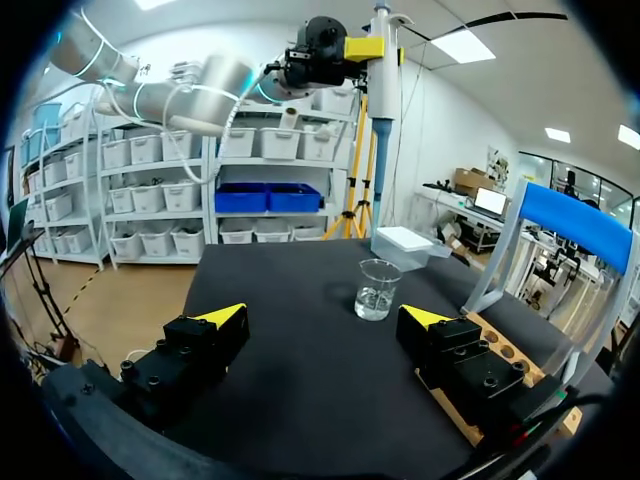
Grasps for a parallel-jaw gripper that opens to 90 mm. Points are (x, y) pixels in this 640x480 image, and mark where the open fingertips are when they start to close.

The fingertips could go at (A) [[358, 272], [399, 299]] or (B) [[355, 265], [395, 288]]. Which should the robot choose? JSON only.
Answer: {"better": "A", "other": "finger_hits_object"}

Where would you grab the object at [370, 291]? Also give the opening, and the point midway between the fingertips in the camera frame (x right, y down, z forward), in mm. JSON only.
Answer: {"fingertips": [[349, 279], [403, 292]], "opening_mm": 88, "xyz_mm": [80, 82, 313]}

